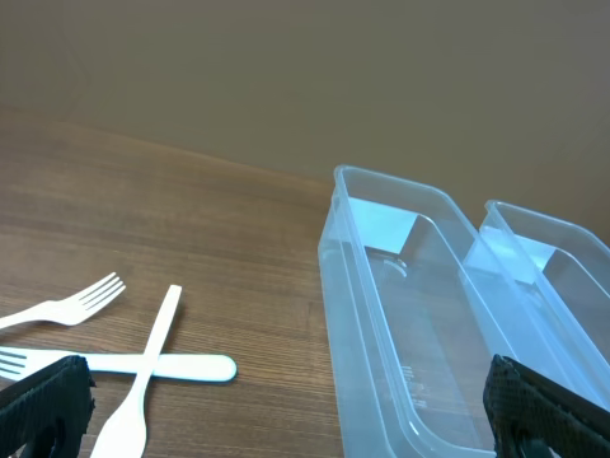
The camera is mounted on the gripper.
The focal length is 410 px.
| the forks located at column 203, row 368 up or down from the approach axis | Down. |
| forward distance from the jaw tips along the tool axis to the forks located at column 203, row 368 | 0.15 m. |
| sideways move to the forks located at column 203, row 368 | 0.06 m to the left. |
